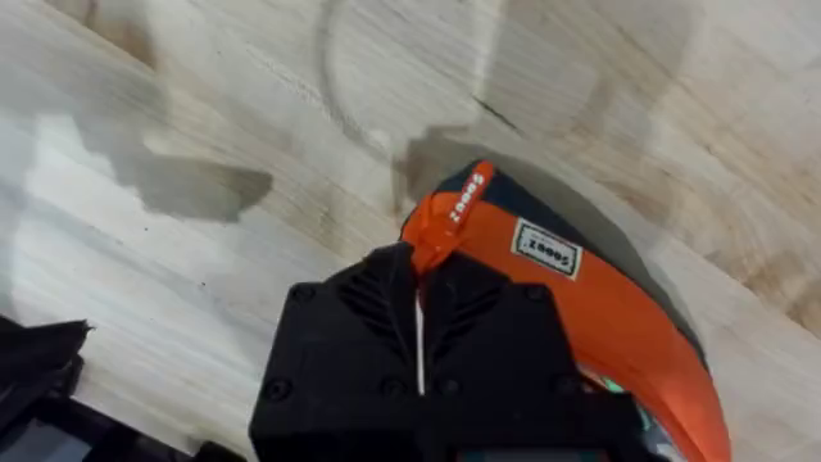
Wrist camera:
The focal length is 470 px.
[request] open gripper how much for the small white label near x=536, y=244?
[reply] approximately 1.5 cm
